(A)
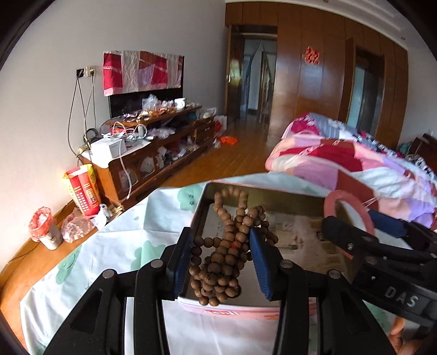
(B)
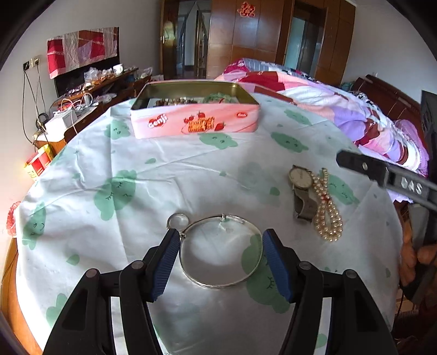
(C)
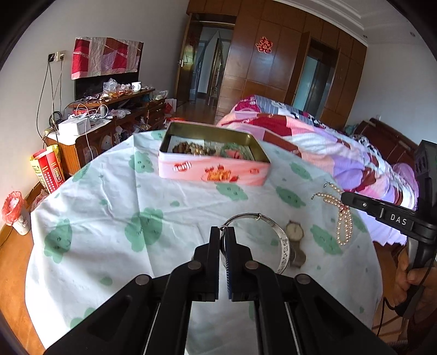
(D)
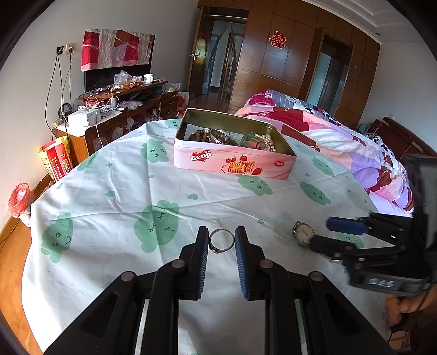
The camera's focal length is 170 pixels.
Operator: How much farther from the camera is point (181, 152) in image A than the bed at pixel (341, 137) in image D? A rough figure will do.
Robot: 90 cm
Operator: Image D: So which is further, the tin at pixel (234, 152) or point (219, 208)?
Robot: the tin at pixel (234, 152)
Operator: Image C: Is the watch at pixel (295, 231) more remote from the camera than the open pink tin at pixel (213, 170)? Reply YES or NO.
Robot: NO
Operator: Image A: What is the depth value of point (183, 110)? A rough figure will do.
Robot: 130 cm
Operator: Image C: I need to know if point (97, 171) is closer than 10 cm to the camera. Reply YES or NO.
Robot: NO
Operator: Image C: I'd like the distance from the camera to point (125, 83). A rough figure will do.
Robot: 129 cm
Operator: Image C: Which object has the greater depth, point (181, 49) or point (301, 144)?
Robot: point (181, 49)
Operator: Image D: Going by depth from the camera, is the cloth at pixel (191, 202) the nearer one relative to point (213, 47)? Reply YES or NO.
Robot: YES
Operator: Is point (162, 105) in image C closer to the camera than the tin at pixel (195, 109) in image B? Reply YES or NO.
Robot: NO
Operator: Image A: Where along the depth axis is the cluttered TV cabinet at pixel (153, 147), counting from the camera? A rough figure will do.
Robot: 115 cm
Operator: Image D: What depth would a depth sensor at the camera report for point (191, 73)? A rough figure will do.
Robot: 262 cm
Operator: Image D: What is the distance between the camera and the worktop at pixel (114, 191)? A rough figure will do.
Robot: 18 cm
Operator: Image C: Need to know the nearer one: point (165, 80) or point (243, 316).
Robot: point (243, 316)
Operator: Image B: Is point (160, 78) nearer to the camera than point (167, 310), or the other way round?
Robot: point (167, 310)
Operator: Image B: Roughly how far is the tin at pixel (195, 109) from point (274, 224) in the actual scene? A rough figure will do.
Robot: 18 cm
